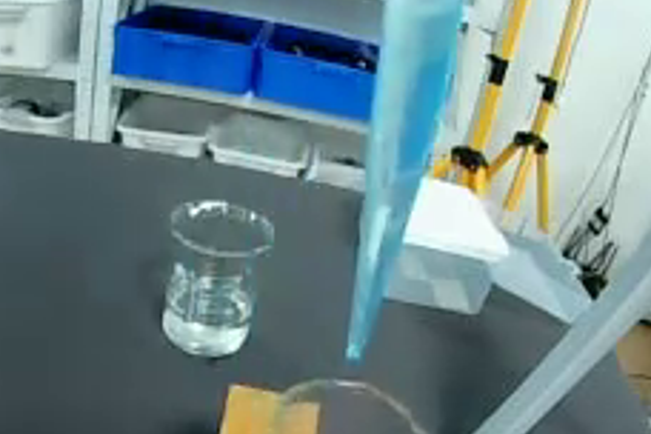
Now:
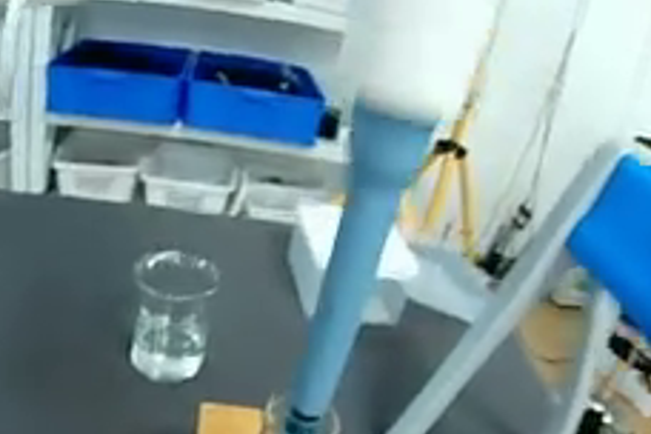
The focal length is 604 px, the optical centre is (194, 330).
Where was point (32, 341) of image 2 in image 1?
[48, 298]
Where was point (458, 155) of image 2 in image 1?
[537, 149]
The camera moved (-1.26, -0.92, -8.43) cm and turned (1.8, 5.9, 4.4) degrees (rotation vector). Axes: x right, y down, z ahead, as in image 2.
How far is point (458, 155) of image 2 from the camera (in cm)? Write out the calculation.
In image 1: (537, 149)
Lens distortion: too large to triangulate
Estimated depth ≈ 186.0 cm
